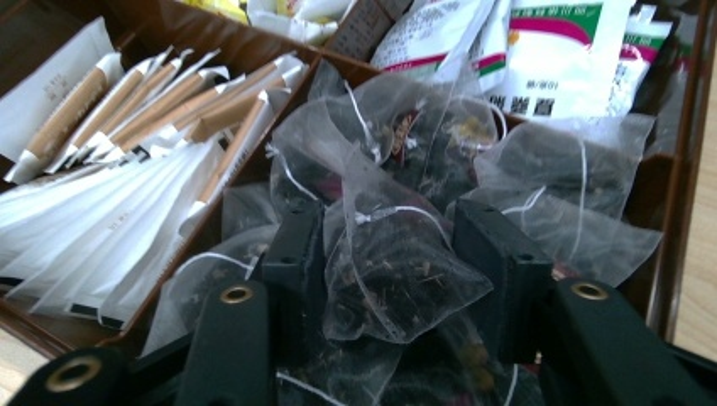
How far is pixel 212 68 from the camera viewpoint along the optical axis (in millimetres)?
159

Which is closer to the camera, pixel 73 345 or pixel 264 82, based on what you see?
pixel 73 345

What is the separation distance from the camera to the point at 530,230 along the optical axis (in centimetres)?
11.1

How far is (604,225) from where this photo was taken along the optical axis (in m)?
0.111

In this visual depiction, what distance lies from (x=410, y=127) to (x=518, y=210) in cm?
4.4

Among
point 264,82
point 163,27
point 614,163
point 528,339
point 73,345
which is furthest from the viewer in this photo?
point 163,27

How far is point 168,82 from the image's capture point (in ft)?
0.547

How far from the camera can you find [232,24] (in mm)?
154

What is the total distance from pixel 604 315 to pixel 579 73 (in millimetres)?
122

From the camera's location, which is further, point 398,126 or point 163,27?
point 163,27

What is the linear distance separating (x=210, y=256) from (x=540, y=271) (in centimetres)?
8.3

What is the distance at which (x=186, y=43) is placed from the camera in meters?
0.173

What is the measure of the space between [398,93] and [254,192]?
6.1 cm

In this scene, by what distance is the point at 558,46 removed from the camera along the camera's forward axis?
0.150m

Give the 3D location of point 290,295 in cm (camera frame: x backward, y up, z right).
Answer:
(-6.9, -1.7, -1.3)

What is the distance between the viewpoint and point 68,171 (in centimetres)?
14.5

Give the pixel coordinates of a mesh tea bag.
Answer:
(398,271)

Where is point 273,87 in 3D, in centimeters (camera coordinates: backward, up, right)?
(-13.7, 4.3, -3.2)

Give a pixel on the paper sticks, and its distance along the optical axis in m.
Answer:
(159, 109), 0.150 m
